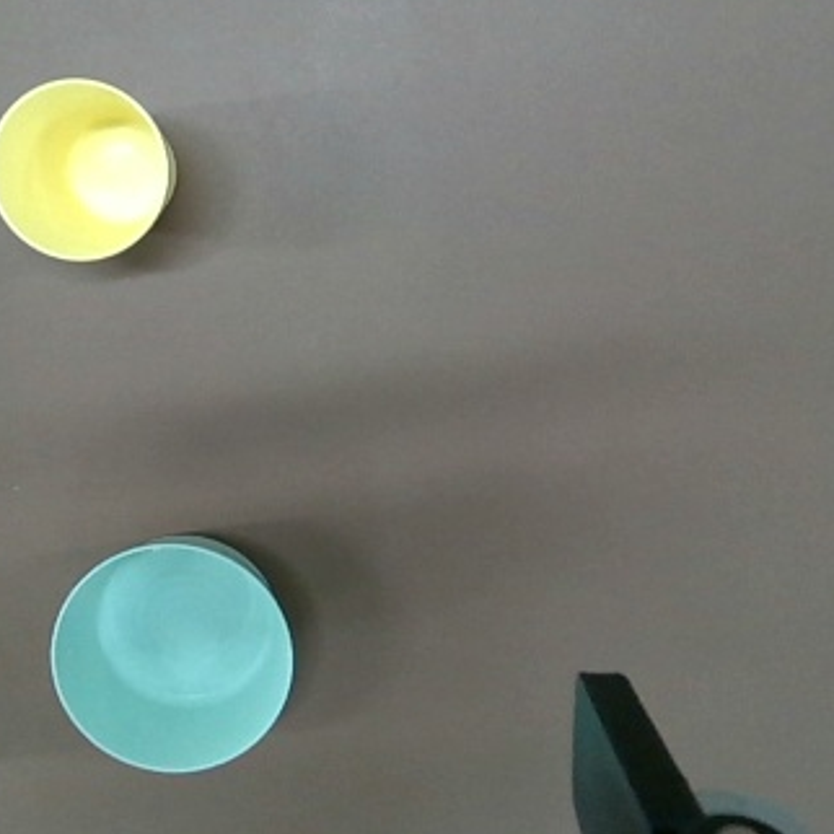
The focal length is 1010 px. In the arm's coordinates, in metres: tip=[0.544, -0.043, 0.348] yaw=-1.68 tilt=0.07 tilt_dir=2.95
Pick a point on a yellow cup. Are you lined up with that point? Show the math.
Yellow cup: pixel (84, 174)
Spot straight below the gripper: (331, 321)
Error right in the picture ≈ -0.122 m
Error up in the picture ≈ 0.077 m
Picture right, in the arm's axes = (cos(yaw), sin(yaw)) = (cos(-1.68), sin(-1.68)) = (-0.109, -0.994)
Picture up, in the arm's axes = (-sin(yaw), cos(yaw)) = (0.994, -0.109)
Move = error right * picture right + error up * picture up = -0.122 * (-0.109, -0.994) + 0.077 * (0.994, -0.109) = (0.090, 0.113) m
Goal = tip + move = (0.544, -0.043) + (0.090, 0.113) = (0.634, 0.070) m
Distance to move = sqrt(0.090^2 + 0.113^2) = 0.144 m
Lined up (within 0.02 m)? 0.144 >= 0.02, so no
